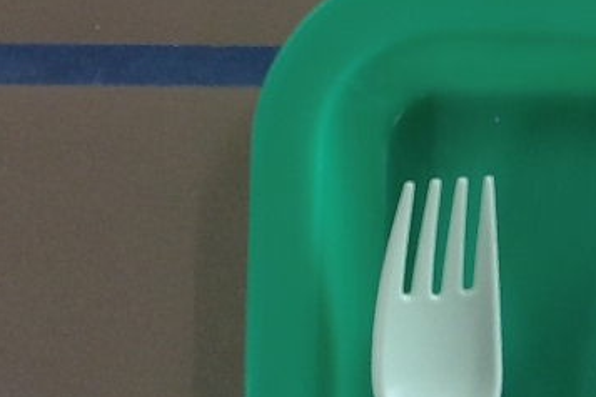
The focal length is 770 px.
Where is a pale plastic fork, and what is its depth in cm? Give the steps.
Position in the image: (436, 341)
Endpoints: (373, 358), (500, 358)
Span in the image = 500 - 373 = 127 px
True span: about 2.4 cm
Distance = focal length * true span / span in the image = 770 * 2.4 / 127 = 14.6 cm
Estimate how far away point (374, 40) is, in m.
0.148
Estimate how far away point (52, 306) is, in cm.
18.9
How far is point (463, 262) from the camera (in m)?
0.158
